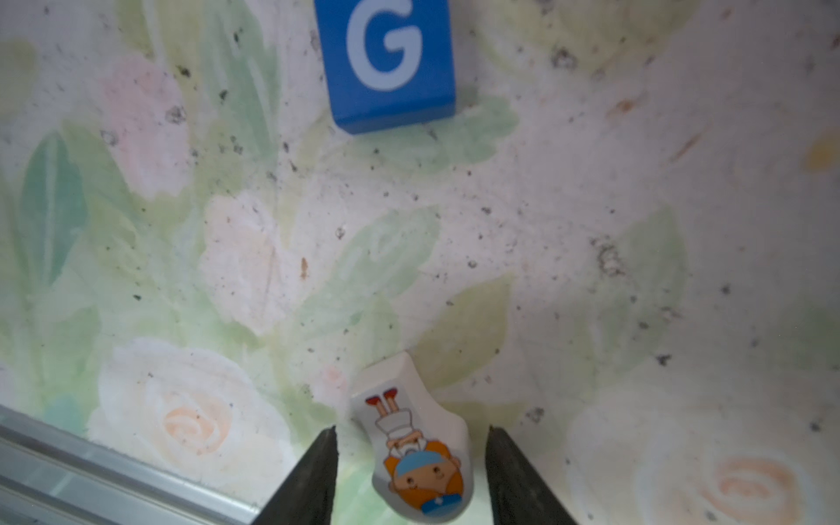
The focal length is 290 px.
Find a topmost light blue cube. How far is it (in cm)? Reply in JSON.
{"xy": [386, 40], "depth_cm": 6.5}
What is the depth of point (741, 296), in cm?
8.2
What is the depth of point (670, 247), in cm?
8.1
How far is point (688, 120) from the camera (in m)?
0.074
